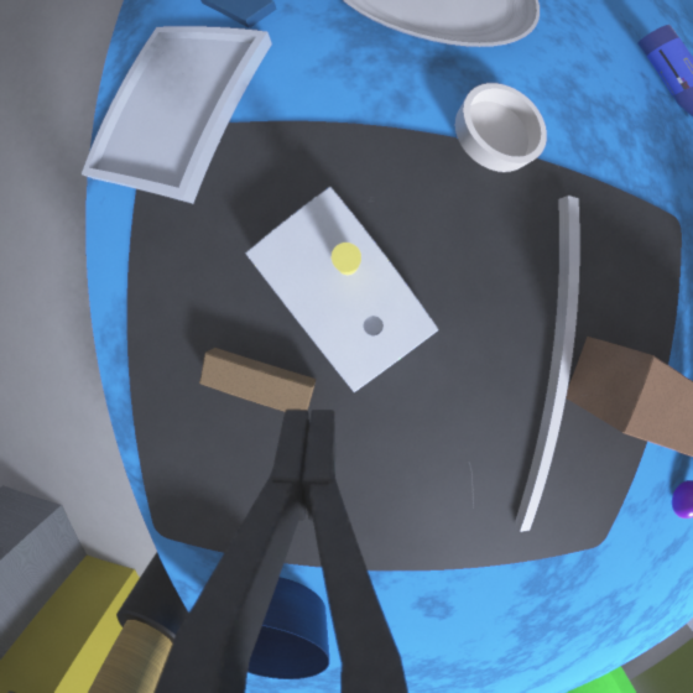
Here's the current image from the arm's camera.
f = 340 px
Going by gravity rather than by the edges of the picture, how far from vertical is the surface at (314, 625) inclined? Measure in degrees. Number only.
6
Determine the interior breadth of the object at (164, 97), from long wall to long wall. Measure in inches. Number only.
3.3
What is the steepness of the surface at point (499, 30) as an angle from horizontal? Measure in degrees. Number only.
21
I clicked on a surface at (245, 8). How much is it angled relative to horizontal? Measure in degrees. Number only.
0
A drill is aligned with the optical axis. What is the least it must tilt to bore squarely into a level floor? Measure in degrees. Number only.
11
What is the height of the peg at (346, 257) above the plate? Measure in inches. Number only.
1.7
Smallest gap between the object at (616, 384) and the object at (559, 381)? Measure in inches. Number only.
0.3
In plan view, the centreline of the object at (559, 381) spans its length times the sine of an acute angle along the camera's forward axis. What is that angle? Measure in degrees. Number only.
89
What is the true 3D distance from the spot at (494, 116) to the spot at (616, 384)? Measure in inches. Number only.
7.1
